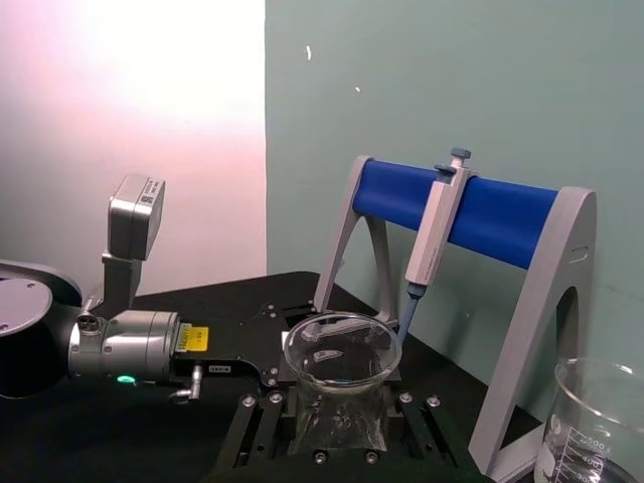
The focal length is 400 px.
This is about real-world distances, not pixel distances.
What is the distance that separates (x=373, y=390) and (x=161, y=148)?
0.906 meters

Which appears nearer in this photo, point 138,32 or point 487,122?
point 487,122

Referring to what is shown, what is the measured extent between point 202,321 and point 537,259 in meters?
0.282

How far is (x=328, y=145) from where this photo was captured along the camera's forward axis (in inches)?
30.07

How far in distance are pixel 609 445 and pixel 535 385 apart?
0.527ft

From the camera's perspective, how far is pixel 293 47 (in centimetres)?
83.3

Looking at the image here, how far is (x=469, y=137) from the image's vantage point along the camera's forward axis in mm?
486

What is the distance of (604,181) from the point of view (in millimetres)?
363

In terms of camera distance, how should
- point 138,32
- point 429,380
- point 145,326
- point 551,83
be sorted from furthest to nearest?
point 138,32 > point 429,380 > point 551,83 > point 145,326

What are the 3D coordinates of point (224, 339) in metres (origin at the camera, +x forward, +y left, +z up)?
(0.333, 0.080, -0.082)

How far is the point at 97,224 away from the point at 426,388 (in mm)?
798

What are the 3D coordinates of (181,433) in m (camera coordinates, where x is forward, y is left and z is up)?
(0.402, 0.141, -0.196)

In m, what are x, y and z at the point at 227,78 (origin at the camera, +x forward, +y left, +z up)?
(0.927, 0.215, 0.382)

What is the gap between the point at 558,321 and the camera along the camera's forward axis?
0.363 meters

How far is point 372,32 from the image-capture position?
0.615 metres

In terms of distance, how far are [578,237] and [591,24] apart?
20.7 cm

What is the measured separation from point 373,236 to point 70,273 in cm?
74.4

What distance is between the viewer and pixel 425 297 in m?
0.588

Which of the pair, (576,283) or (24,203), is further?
(24,203)

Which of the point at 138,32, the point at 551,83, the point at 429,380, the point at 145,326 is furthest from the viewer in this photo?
the point at 138,32

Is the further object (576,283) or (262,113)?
(262,113)

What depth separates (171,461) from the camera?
36.8cm

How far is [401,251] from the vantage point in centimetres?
62.0
